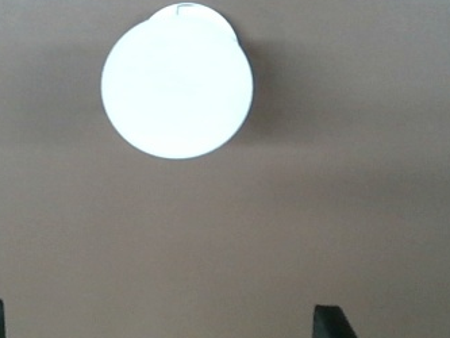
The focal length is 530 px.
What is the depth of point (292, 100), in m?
0.62
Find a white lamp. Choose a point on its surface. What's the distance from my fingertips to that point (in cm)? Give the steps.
Where the fingertips would meet: pixel (159, 335), depth ≈ 16.4 cm
White lamp: pixel (177, 83), depth ≈ 40.7 cm
Ahead = object depth - fingertip depth = 40.7 - 16.4 = 24.3 cm
Right of the fingertips ≈ -0.1 cm
Down from the fingertips ≈ -10.4 cm
Straight-line distance = sqrt(ahead^2 + right^2 + down^2) = sqrt(24.3^2 + (-0.1)^2 + (-10.4)^2) = 26.4 cm
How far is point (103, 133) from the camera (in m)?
0.64
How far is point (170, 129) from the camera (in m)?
0.41
